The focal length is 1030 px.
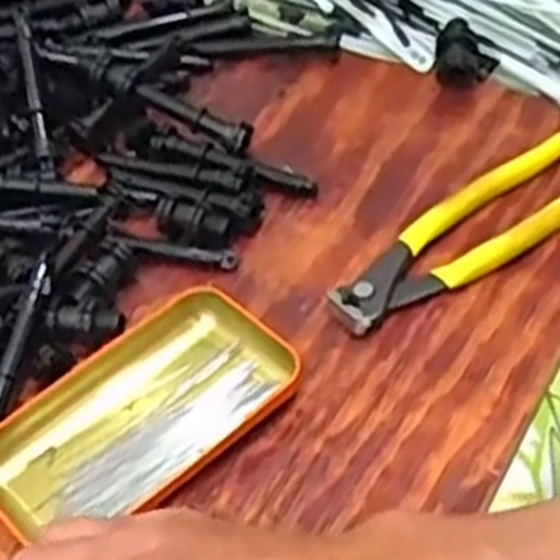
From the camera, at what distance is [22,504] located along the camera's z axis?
430 millimetres

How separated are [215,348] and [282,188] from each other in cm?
11.6

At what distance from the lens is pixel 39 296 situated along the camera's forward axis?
1.589 feet

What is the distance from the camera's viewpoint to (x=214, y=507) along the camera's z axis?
0.432 metres

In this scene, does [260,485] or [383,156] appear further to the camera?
[383,156]

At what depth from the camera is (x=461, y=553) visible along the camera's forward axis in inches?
13.58

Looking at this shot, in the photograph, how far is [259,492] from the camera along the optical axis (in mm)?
435

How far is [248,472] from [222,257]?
125mm

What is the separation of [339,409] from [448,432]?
0.049 m

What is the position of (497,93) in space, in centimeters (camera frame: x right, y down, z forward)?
(12.3, -10.5, 60.8)

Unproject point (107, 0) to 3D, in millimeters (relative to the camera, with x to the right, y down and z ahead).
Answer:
(-111, -178, 678)

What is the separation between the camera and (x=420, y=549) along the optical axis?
0.349m

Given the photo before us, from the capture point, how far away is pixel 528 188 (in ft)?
1.805

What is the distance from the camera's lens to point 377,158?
58.3 centimetres

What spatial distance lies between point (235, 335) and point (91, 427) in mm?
80

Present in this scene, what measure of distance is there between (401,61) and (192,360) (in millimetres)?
256

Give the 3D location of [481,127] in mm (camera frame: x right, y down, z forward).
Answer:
(111, -83, 590)

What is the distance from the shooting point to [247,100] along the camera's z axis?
0.630m

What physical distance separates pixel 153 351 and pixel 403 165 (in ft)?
0.613
